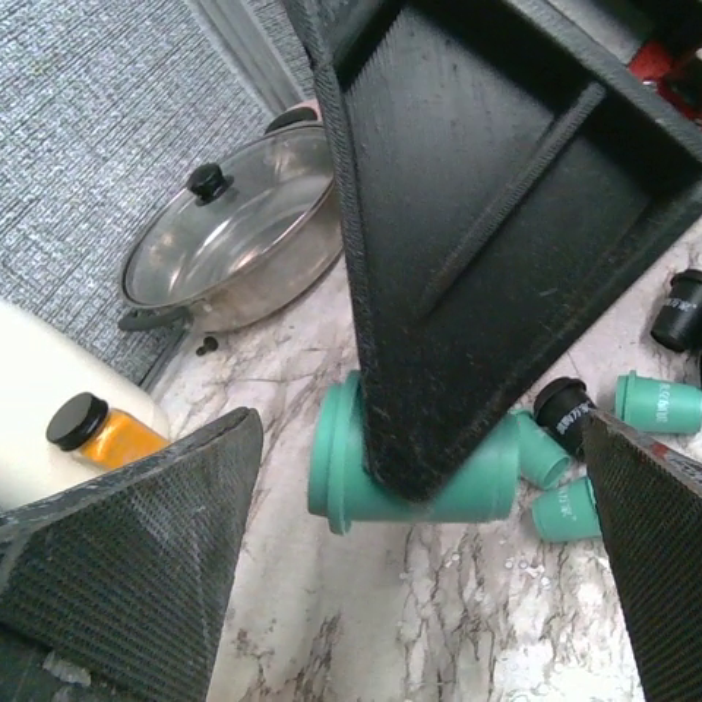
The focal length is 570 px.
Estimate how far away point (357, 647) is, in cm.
31.1
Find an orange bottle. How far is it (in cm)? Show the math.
Location: (107, 435)
Edges: (92, 463), (120, 411)
Size in pixels = sqrt((120 - 92)^2 + (463 - 411)^2) = 59 px
Actual size ≈ 4.0 cm
Distance from the camera = focal length * actual size / size in pixels = 570 * 4.0 / 59 = 38.6 cm
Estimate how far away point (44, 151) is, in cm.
57.6
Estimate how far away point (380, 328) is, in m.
0.102
